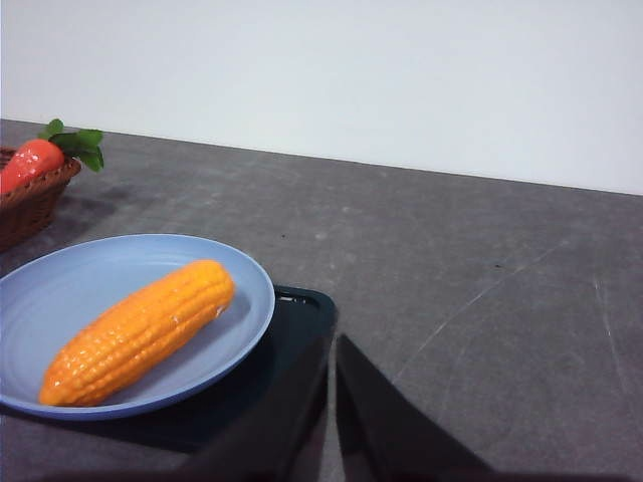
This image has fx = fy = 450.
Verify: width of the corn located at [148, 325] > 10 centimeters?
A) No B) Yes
A

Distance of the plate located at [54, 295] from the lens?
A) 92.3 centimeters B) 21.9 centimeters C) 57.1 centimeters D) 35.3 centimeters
D

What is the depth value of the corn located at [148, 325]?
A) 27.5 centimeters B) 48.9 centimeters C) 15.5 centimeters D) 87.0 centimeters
A

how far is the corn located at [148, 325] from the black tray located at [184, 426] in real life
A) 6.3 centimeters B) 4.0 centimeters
A

